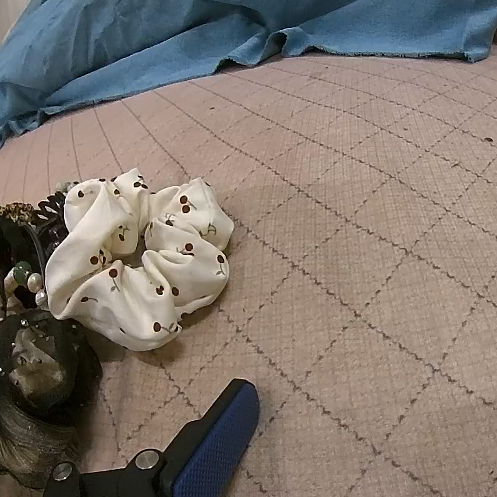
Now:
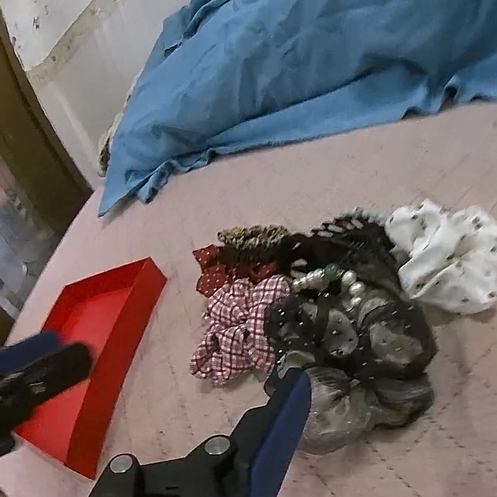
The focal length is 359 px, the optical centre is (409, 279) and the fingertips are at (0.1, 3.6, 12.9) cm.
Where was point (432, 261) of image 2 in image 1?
[71, 263]
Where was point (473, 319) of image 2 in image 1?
[144, 359]
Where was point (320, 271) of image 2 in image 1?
[13, 271]
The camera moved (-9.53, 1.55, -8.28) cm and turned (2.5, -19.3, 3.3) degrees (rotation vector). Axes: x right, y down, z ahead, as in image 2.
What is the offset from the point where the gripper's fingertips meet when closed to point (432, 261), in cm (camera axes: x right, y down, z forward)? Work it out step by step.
Same point in image 1: (71, 263)
Lens distortion: too large to triangulate
Depth ≈ 19.6 cm
Right of the camera = (x - centre x) × depth / focal length = (432 - 409) × 19.6 / 359 = 1.3 cm
Down from the camera = (y - centre y) × depth / focal length = (261 - 279) × 19.6 / 359 = -1.0 cm
Offset = (right, down, depth) - fingertips = (1.3, -1.0, 19.6) - (0.1, 3.6, 12.9) = (1.2, -4.6, 6.7) cm
Would closing now pinch that exact spot? no
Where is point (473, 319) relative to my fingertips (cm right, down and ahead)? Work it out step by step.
Same point in image 1: (144, 359)
Lens distortion: too large to triangulate
Depth ≈ 21.5 cm
Right of the camera = (x - centre x) × depth / focal length = (473 - 409) × 21.5 / 359 = 3.8 cm
Down from the camera = (y - centre y) × depth / focal length = (319 - 279) × 21.5 / 359 = 2.4 cm
Offset = (right, down, depth) - fingertips = (3.8, 2.4, 21.5) - (0.1, 3.6, 12.9) = (3.7, -1.2, 8.6) cm
Would closing now pinch that exact spot? no
